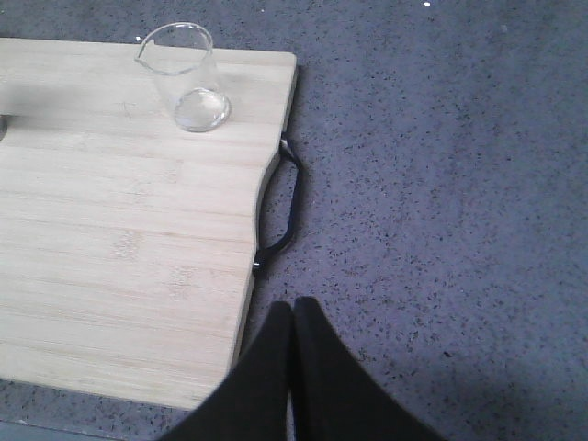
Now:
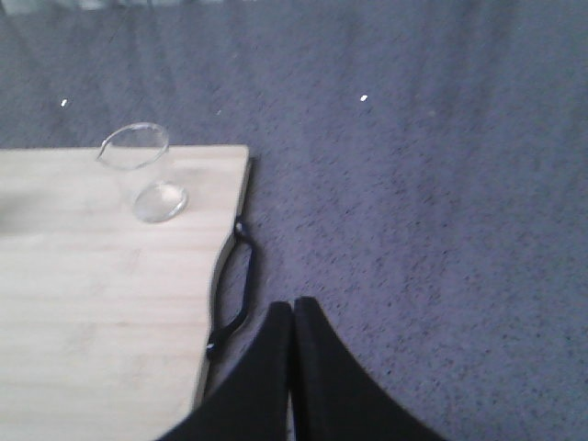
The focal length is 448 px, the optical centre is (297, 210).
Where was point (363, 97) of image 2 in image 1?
[426, 3]
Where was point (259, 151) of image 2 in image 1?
[307, 59]
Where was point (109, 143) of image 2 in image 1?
[148, 42]
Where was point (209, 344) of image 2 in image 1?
[255, 262]
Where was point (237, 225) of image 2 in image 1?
[283, 142]
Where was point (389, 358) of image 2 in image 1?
[436, 293]
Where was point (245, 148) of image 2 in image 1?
[293, 56]
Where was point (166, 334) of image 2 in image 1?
[211, 250]
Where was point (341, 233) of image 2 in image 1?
[393, 159]
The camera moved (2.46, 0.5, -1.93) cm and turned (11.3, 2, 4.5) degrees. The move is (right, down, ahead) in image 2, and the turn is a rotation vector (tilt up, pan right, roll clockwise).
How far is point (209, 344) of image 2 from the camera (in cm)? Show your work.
Same point in image 1: (255, 262)
Lens distortion: small
With the camera's turn undone = (255, 262) rotated by (-11.3, -2, -4.5) degrees = (245, 359)
Parallax in x = 245 - 209 = 36 px
Pixels from centre = 245 - 297 = -52 px
Depth = (focal length × move right - pixels from centre × move ahead) / parallax = (448 × 2.46 - (-52) × (-1.93)) / 36 = (1102.08 - 100.36) / 36 = 1001.72 / 36 = 27.8 cm
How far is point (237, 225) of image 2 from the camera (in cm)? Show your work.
Same point in image 1: (283, 142)
Lens distortion: small
With the camera's turn undone = (283, 142) rotated by (-11.3, -2, -4.5) degrees = (266, 233)
Parallax in x = 266 - 237 = 29 px
Pixels from centre = 266 - 297 = -31 px
Depth = (focal length × move right - pixels from centre × move ahead) / parallax = (448 × 2.46 - (-31) × (-1.93)) / 29 = (1102.08 - 59.83) / 29 = 1042.25 / 29 = 35.9 cm
